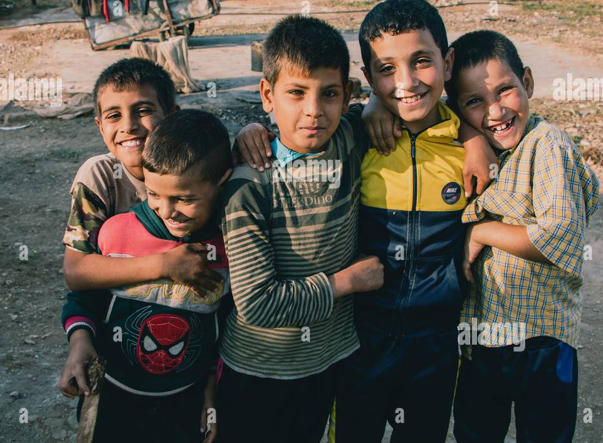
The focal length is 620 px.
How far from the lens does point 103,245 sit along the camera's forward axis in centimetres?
177

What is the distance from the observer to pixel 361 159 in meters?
1.91

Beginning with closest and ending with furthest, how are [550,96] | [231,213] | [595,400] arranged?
[231,213] → [595,400] → [550,96]

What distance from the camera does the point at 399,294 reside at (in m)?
1.89

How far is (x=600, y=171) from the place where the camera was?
17.5 feet

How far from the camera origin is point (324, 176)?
5.76 ft

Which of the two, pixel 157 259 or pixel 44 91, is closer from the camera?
pixel 157 259

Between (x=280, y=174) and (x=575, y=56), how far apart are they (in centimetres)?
965

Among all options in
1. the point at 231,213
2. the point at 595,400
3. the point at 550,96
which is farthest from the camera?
the point at 550,96

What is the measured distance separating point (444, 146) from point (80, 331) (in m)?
1.20

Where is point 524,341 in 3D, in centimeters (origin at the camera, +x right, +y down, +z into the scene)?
(69, 37, 194)

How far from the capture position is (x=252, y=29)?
1410cm

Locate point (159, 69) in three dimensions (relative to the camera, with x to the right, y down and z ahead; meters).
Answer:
(-0.48, -0.52, 2.09)

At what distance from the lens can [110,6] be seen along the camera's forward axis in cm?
1109

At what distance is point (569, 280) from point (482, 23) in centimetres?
1285

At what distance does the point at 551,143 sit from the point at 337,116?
24.8 inches

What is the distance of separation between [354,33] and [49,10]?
9.32 m

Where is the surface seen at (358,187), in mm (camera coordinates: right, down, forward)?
(172, -103, 1879)

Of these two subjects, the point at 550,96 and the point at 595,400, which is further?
the point at 550,96

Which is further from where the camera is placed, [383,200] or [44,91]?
[44,91]

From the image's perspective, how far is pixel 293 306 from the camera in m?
1.66

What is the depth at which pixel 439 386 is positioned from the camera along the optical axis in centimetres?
199

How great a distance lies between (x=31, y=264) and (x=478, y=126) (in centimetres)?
331
